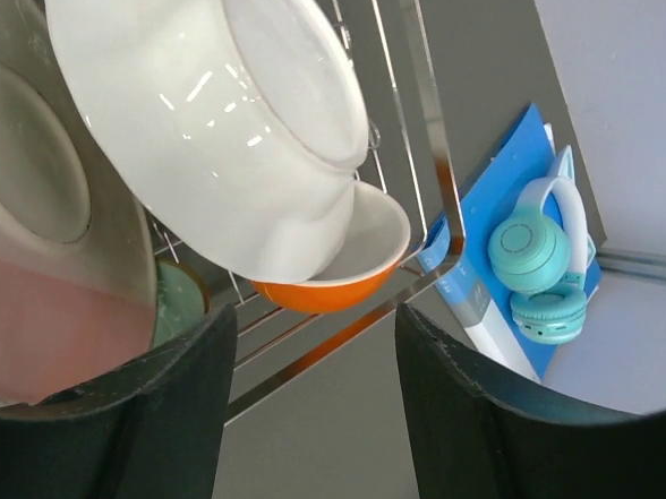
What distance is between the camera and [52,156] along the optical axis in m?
0.182

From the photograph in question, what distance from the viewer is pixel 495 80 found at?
0.484 m

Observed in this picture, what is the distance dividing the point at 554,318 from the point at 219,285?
36.4cm

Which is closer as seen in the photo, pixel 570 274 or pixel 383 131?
pixel 383 131

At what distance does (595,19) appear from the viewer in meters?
0.478

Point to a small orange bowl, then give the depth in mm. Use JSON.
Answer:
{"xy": [339, 276], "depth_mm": 246}

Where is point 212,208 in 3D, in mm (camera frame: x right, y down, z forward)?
(-49, -16, 178)

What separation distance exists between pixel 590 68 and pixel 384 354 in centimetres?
41.0

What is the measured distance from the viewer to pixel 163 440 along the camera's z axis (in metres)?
0.079

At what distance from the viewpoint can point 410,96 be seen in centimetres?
42.0

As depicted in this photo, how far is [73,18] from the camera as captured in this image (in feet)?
0.514

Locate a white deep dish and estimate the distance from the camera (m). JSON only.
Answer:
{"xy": [225, 123], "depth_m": 0.178}

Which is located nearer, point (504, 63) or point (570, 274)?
point (504, 63)

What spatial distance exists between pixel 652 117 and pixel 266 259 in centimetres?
52.9

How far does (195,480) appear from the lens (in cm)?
9.9

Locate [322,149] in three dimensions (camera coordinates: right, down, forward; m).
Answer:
(-0.005, -0.048, 0.214)

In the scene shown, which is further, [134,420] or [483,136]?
[483,136]

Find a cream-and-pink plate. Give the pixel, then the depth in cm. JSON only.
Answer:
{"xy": [44, 259], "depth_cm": 14.9}

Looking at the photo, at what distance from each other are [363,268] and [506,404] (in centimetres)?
19.2

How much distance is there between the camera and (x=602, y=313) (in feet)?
2.113
